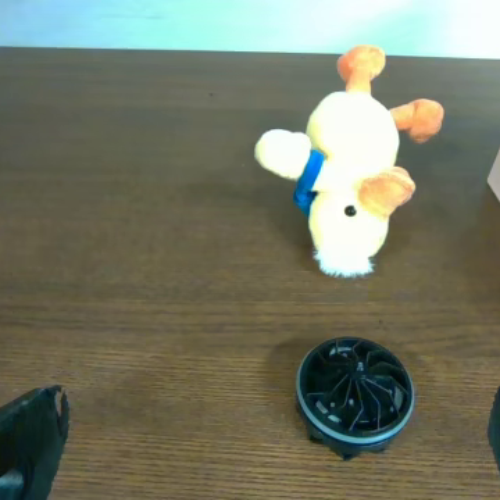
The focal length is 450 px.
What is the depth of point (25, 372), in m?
0.226
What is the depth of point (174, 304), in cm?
26.0
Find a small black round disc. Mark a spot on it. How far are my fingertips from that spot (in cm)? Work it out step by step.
Where the fingertips would meet: pixel (277, 410), depth ≈ 9.5 cm
Small black round disc: pixel (353, 396), depth ≈ 19.6 cm
Ahead = object depth - fingertip depth = 19.6 - 9.5 = 10.1 cm
Right of the fingertips ≈ 3.2 cm
Down from the fingertips ≈ 2.9 cm
Straight-line distance = sqrt(ahead^2 + right^2 + down^2) = sqrt(10.1^2 + 3.2^2 + 2.9^2) = 11.0 cm
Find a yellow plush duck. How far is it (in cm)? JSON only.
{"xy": [349, 165], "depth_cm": 27.0}
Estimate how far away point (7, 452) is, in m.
0.076
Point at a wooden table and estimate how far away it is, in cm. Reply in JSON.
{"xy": [43, 238], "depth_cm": 30.0}
